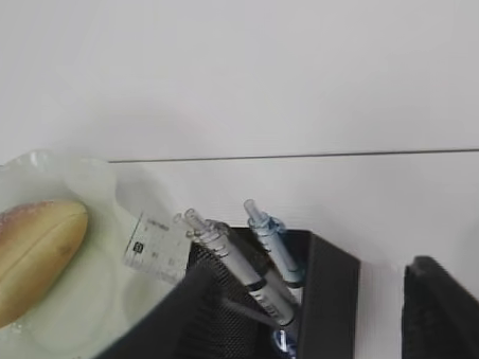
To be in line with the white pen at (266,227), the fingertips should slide 0.020 m to the left.
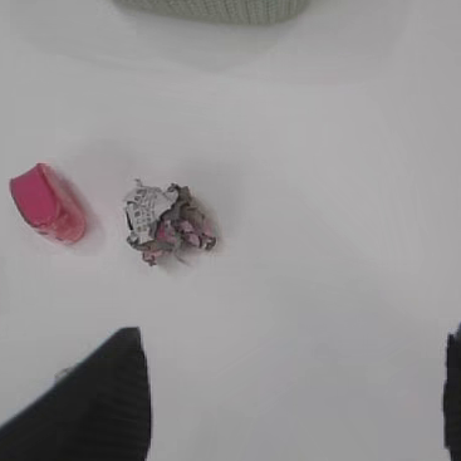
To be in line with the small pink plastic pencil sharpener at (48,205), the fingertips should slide 0.113 m to the left.
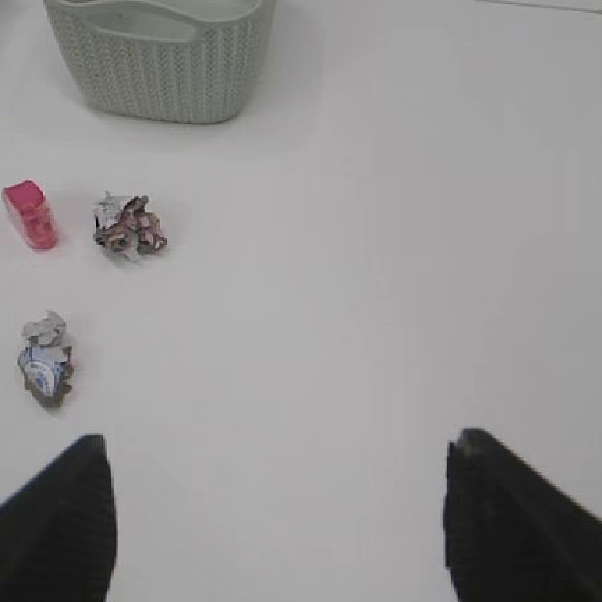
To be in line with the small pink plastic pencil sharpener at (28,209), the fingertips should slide 0.141 m to the left.
